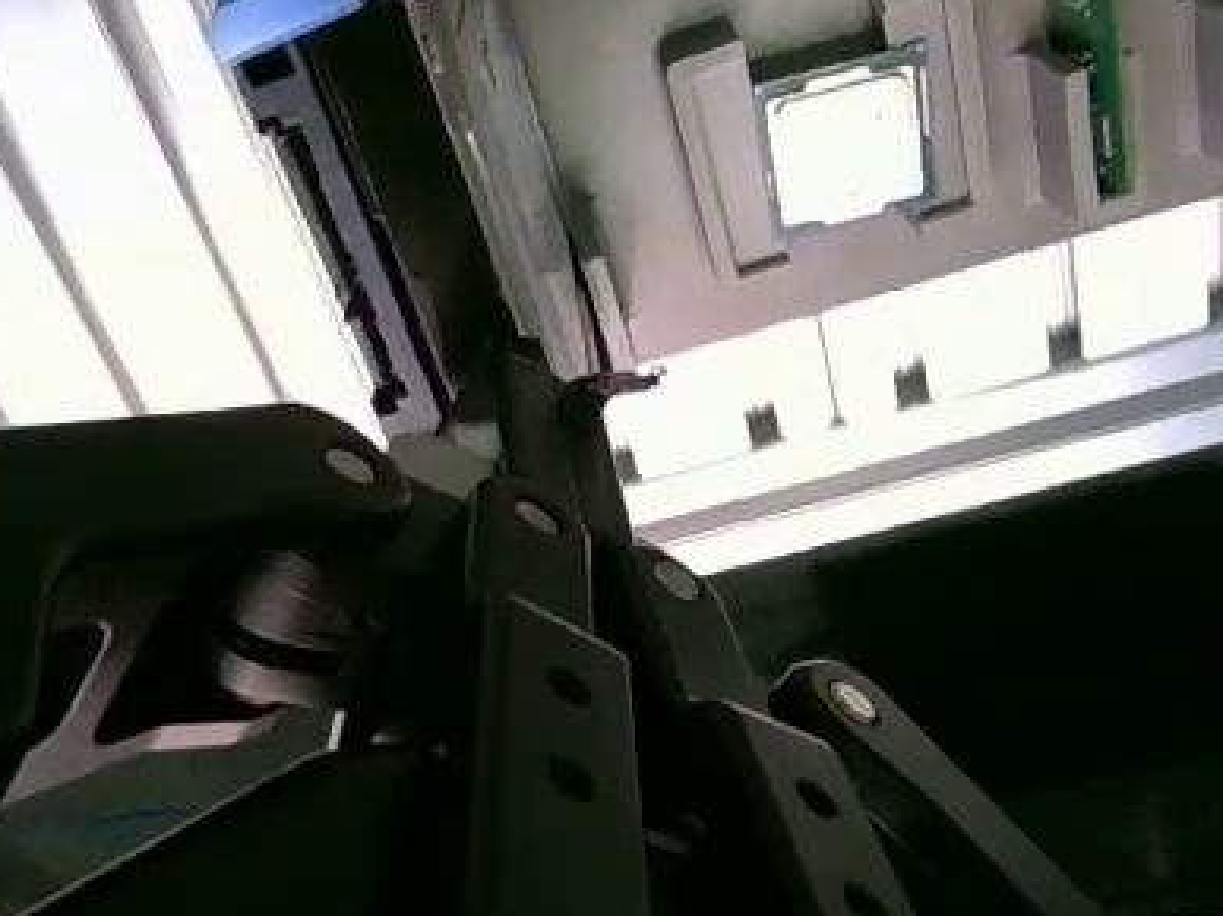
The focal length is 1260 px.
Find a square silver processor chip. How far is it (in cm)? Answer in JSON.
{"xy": [851, 127], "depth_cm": 27.5}
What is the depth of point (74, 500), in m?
0.092
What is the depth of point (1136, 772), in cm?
95.2
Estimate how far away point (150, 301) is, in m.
0.324
